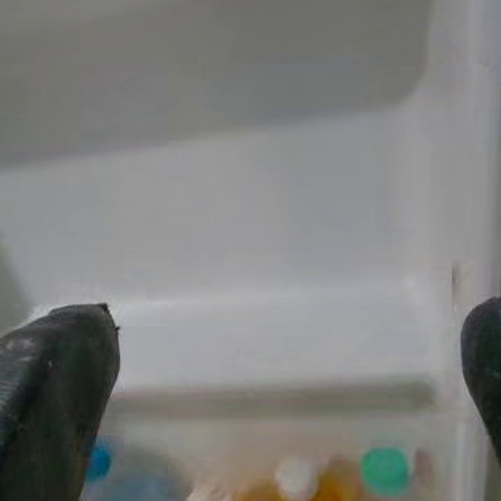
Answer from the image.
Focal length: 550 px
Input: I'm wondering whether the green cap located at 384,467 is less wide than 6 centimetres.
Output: Yep.
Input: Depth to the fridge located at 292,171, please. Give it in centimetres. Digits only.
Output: 29.5
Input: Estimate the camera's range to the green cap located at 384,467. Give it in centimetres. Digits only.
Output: 36.0
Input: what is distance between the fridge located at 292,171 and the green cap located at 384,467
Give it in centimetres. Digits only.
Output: 20.2
